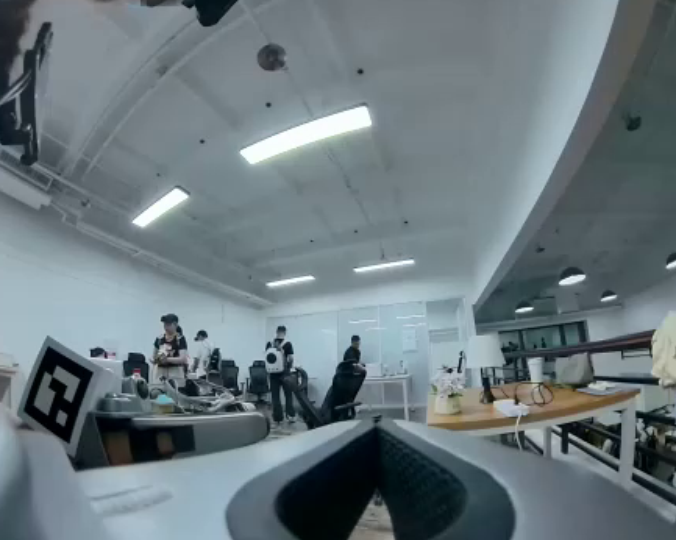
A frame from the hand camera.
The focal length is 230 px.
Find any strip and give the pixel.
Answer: (509, 408)
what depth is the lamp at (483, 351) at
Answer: 0.99m
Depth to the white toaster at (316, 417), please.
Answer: no white toaster in view
